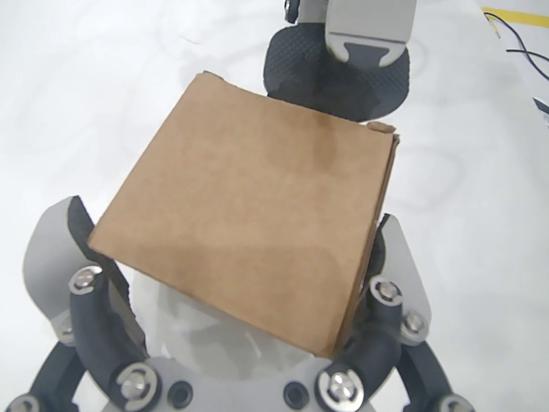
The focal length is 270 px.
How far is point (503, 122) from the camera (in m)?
0.20
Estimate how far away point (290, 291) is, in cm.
8.5
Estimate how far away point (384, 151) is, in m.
0.10
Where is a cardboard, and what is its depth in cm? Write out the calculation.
Location: (279, 167)
Endpoints: (147, 148), (369, 248)
Size in pixels = sqrt((369 - 147)^2 + (248 - 148)^2) = 243 px
Physical size ≈ 8.5 cm
Depth = focal length * physical size / size in pixels = 270 * 8.5 / 243 = 9.4 cm
